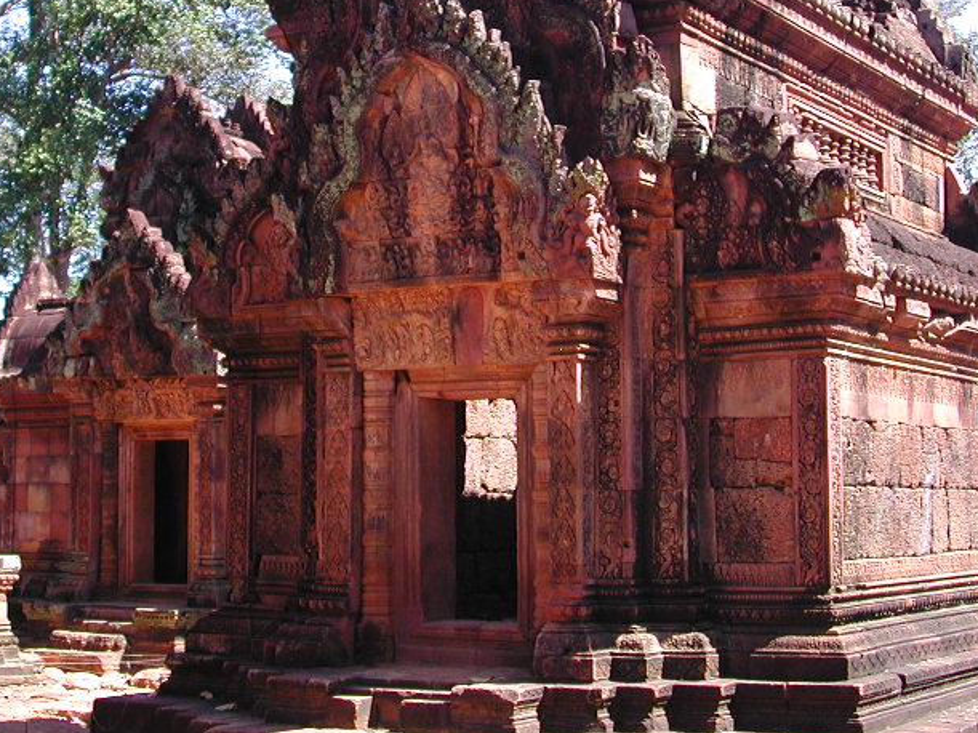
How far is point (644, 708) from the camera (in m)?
9.20
